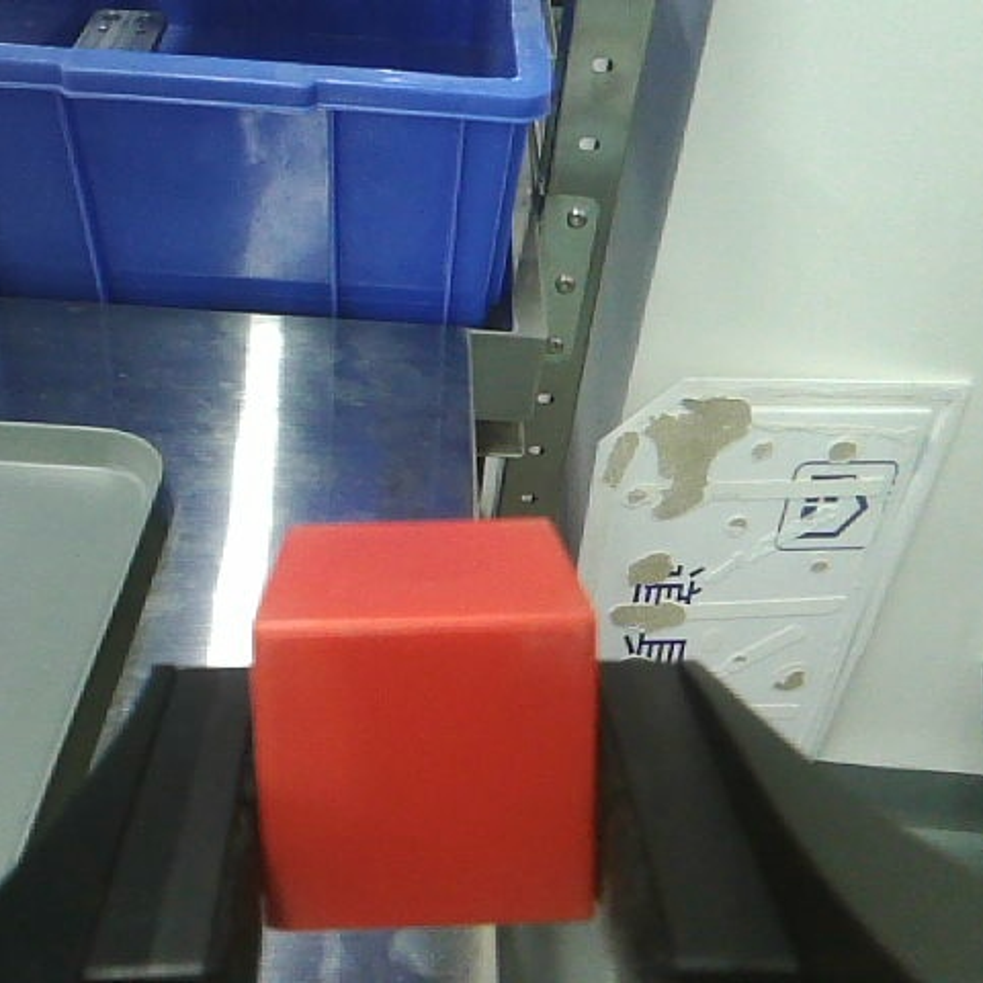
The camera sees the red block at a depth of four inches.
